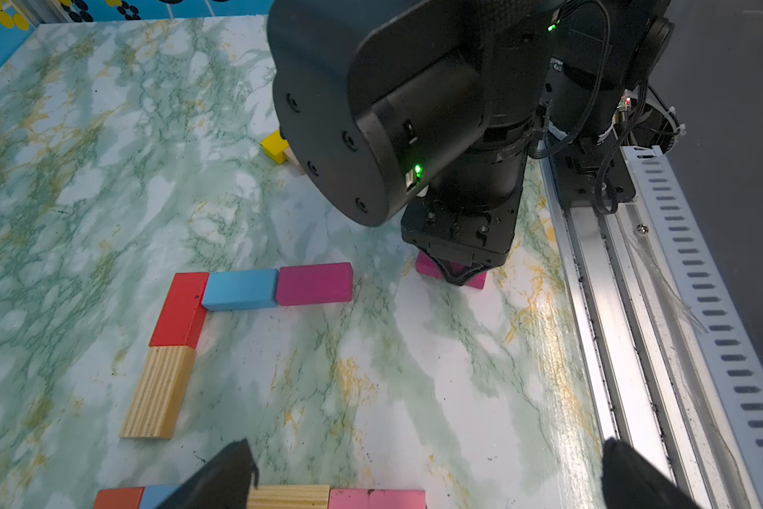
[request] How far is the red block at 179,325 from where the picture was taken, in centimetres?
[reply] 28.8
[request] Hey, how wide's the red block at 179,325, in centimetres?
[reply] 3.5
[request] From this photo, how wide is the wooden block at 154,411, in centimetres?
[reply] 3.3
